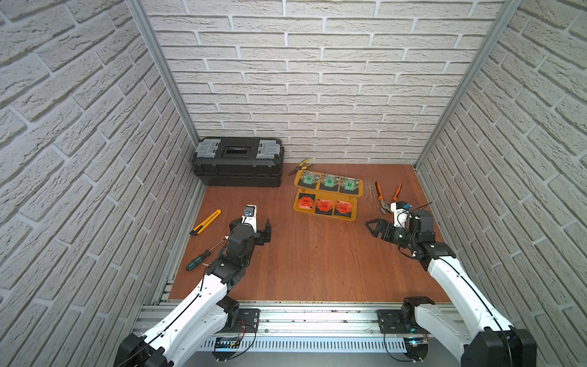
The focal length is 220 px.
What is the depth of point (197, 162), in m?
1.003
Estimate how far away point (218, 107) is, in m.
1.009
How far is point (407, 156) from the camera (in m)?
1.227
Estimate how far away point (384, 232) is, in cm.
72.8
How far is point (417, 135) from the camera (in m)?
1.127
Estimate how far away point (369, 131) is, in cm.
110.8
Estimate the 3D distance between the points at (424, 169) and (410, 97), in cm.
44.1
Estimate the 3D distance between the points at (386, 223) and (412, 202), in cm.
42.7
